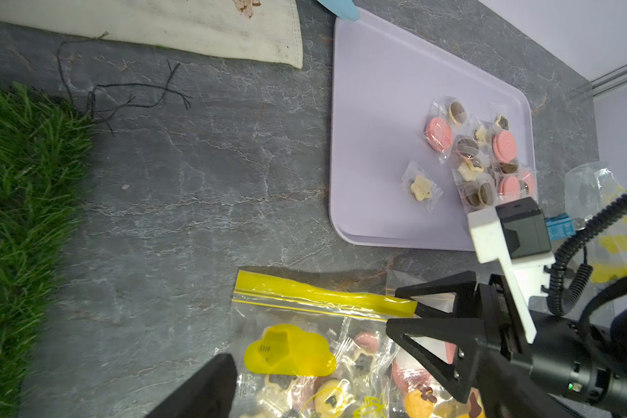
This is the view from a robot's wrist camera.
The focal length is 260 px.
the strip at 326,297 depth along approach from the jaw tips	126 millimeters
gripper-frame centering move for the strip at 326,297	left by 23 millimeters; down by 82 millimeters
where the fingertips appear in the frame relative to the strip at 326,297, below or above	below
